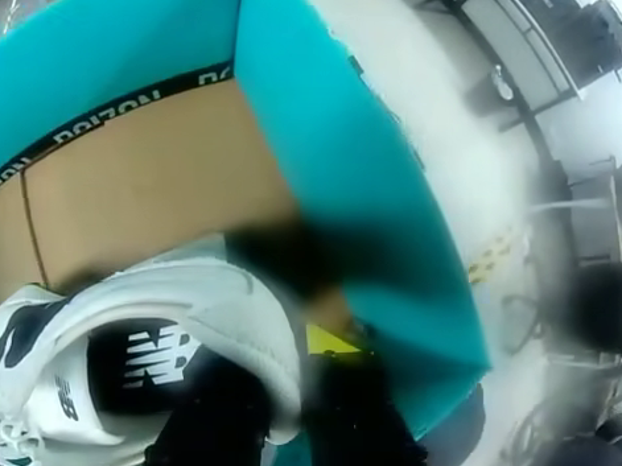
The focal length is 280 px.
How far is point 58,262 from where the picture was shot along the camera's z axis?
0.176 meters

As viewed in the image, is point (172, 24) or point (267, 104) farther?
point (267, 104)

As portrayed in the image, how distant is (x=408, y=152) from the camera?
0.105m

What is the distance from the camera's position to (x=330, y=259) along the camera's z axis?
0.236m

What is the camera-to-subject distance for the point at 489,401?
13.68 inches

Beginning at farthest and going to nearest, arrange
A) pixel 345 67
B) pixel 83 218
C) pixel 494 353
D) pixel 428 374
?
pixel 494 353, pixel 83 218, pixel 428 374, pixel 345 67

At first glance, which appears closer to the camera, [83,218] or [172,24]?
[172,24]

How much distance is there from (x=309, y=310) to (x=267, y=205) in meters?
0.099

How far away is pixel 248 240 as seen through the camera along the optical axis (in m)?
0.232

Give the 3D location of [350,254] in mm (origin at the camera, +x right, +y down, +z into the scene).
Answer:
(28, 15, 197)

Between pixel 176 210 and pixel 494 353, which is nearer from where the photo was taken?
pixel 176 210

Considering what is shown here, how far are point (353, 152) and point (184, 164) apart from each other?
0.159 meters

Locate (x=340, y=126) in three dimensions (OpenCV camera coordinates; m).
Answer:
(0.015, -0.055, 0.136)

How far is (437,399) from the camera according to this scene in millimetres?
109

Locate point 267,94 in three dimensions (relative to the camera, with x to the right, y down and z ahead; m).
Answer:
(-0.033, -0.109, 0.198)

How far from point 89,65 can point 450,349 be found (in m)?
0.299

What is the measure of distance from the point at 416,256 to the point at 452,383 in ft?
0.228

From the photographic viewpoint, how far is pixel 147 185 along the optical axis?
211mm

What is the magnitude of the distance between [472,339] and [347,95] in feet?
0.421

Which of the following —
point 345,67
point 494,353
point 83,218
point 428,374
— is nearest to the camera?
point 345,67

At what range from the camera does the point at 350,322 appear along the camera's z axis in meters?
0.244

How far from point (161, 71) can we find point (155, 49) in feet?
0.098

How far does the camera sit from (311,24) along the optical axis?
110 mm
